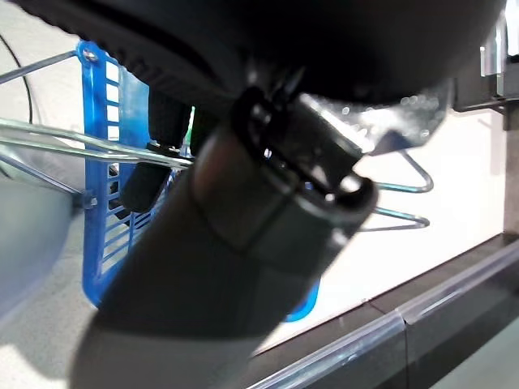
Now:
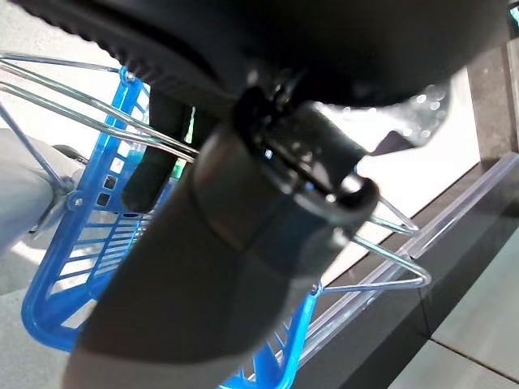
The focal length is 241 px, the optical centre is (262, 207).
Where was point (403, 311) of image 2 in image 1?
[385, 373]
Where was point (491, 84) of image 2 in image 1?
out of view
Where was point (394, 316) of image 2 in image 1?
[374, 376]
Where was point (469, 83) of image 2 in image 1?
[506, 152]
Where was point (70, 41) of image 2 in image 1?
hidden
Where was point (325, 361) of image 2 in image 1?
out of view
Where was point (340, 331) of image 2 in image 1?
[314, 381]
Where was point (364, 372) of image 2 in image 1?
out of view
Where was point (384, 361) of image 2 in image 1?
out of view
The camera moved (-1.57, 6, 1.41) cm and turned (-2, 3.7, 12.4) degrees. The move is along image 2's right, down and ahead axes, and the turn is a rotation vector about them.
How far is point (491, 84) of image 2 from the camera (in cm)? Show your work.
Match in image 1: out of view, so can't triangulate
Depth ~ 94.6 cm
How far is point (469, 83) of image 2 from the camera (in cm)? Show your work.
Match in image 1: (506, 152)
Lens distortion: small
With the camera's turn undone = (506, 152) rotated by (2, -3.7, -12.4) degrees = (462, 99)
Shift in y = 99 - 83 = 16 px
Pixels from centre = 99 - 207 = -108 px
Depth = (focal length * move down - pixels from centre * move ahead) / shift = (241 * 6 - (-108) * 1.41) / 16 = (1446 - (-152.28)) / 16 = 1598.28 / 16 = 99.9 cm
